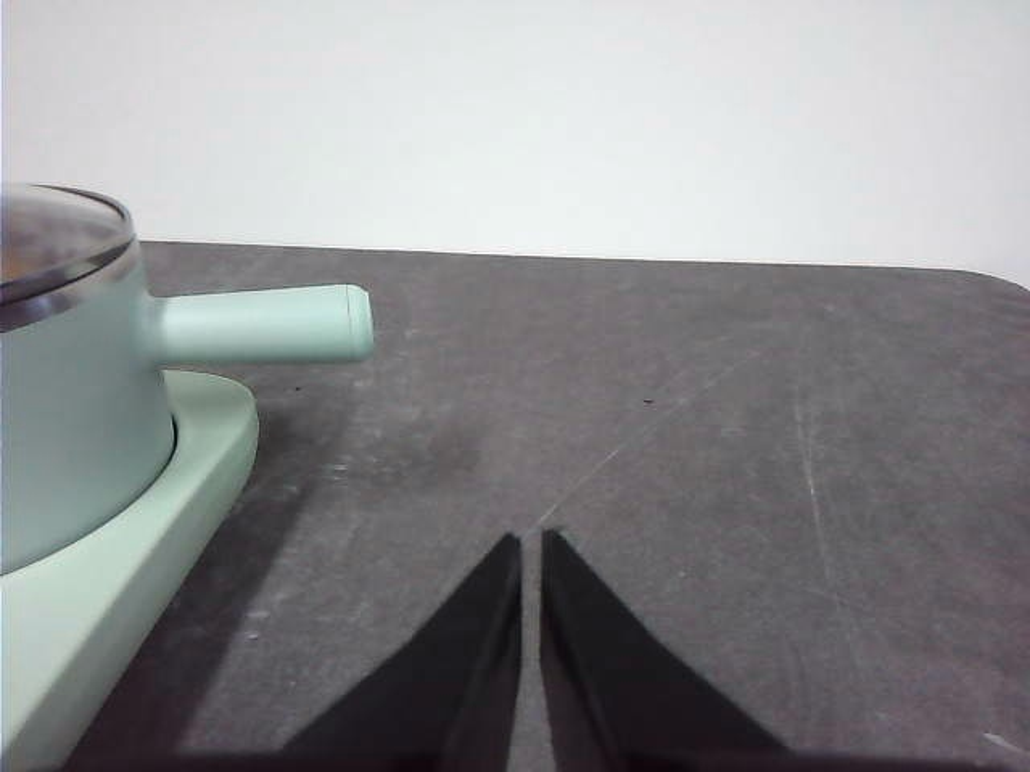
The breadth of the pot handle near column 298, row 322 is about 2.7 centimetres.
